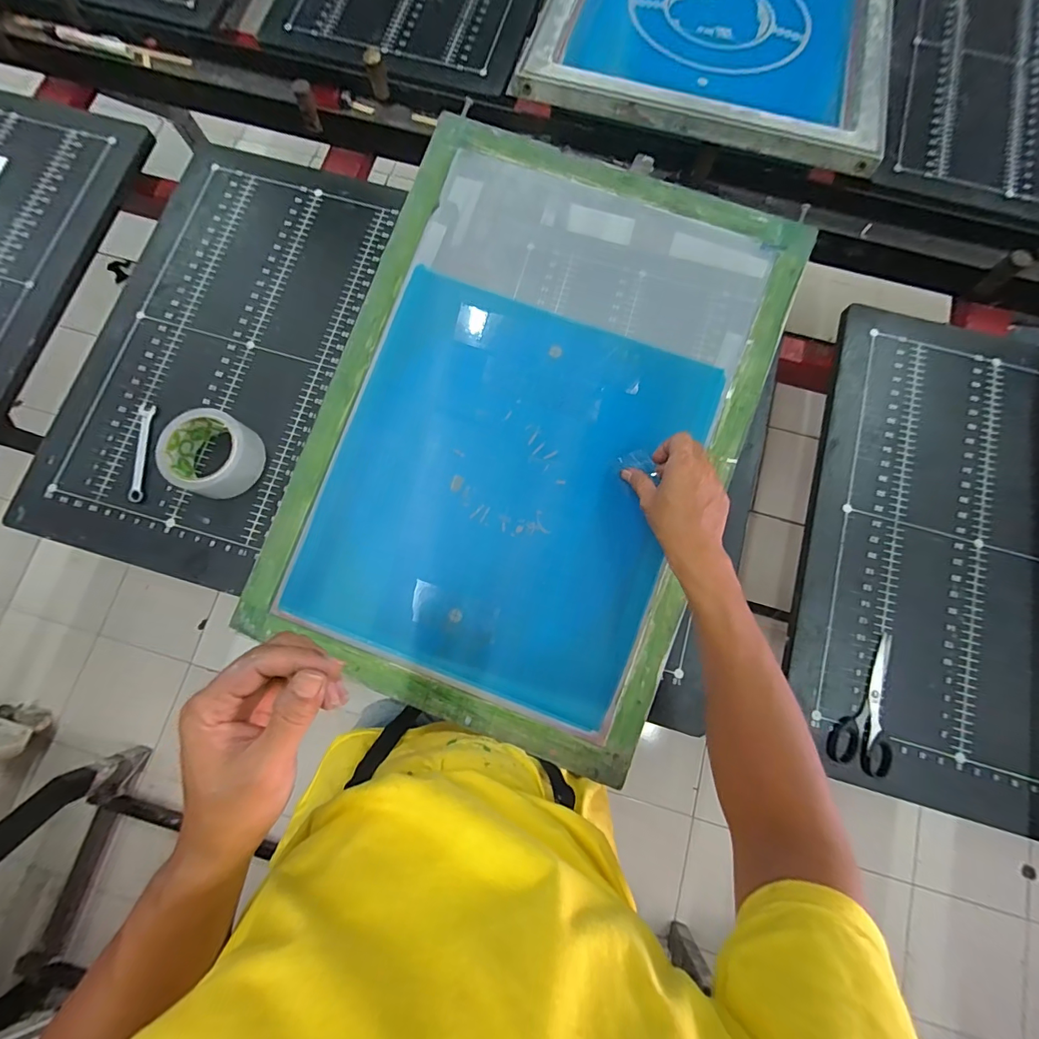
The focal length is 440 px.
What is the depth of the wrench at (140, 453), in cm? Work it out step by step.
Edge pixels: (148, 404), (133, 503)
True size across the line of sight ≈ 12.5 cm
Size in pixels = sqrt((148 - 133)^2 + (503 - 404)^2) = 100 px
Depth = focal length * true size / size in pixels = 440 * 12.5 / 100 = 55.0 cm
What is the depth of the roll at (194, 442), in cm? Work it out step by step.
Edge pixels: (154, 453), (266, 453)
True size across the line of sight ≈ 13.4 cm
Size in pixels = 266 - 154 = 112 px
Depth = focal length * true size / size in pixels = 440 * 13.4 / 112 = 52.6 cm
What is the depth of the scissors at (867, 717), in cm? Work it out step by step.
Edge pixels: (881, 636), (880, 778)
True size across the line of sight ≈ 16.1 cm
Size in pixels = sqrt((881 - 880)^2 + (778 - 636)^2) = 142 px
Depth = focal length * true size / size in pixels = 440 * 16.1 / 142 = 49.9 cm
